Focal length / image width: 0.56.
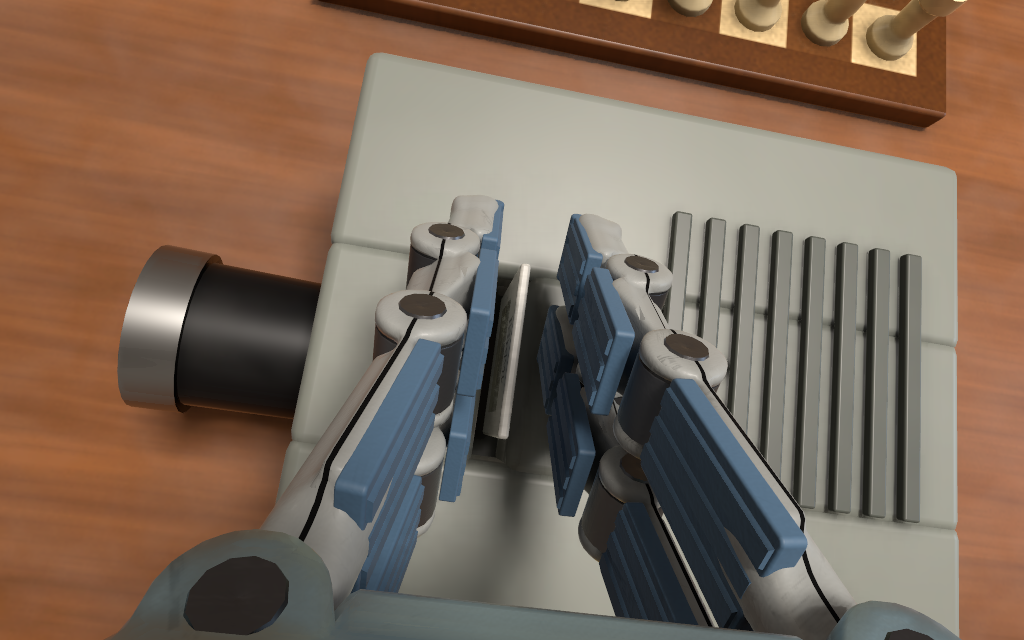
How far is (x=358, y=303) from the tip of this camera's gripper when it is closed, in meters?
0.059

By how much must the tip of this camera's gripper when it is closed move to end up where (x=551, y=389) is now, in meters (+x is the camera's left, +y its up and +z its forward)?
(-0.007, -0.018, 0.002)

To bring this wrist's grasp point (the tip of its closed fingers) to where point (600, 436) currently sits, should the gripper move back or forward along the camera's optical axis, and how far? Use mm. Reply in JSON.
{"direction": "back", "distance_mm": 24}

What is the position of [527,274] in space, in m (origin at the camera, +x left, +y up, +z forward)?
(-0.004, 0.013, 0.167)

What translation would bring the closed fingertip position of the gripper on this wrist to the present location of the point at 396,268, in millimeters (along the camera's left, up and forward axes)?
(39, 16, 34)

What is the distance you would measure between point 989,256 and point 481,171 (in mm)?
324

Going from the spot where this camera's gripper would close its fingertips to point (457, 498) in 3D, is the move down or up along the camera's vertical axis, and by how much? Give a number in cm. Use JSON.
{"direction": "down", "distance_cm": 5.3}

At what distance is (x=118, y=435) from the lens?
10.43 inches

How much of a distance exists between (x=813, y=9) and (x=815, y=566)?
1.153 feet

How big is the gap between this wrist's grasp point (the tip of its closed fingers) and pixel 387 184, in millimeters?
72

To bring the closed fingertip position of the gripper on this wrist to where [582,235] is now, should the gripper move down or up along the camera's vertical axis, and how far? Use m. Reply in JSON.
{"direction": "up", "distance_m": 0.020}

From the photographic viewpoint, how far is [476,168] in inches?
7.55

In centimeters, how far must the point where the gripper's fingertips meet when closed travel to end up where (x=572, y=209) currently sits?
6.0

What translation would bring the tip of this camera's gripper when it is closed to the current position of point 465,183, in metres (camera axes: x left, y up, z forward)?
(0.018, 0.044, 0.041)

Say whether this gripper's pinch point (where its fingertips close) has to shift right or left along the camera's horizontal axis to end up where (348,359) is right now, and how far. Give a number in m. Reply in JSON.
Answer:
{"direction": "left", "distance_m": 0.052}

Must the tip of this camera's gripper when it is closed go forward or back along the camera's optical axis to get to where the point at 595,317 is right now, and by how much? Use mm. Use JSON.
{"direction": "back", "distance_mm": 34}

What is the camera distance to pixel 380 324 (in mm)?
91

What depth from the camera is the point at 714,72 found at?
0.324m

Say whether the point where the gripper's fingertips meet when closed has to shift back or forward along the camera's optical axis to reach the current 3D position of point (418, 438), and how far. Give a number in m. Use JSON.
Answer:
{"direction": "back", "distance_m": 0.065}

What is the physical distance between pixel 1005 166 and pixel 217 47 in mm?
455
